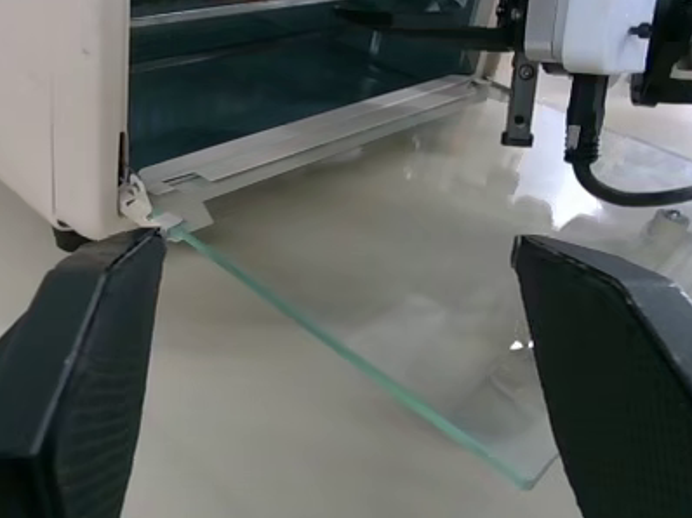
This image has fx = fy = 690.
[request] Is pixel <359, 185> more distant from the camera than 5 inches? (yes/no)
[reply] Yes
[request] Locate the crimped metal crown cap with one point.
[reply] Not in the image
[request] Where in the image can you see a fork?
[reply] Not in frame
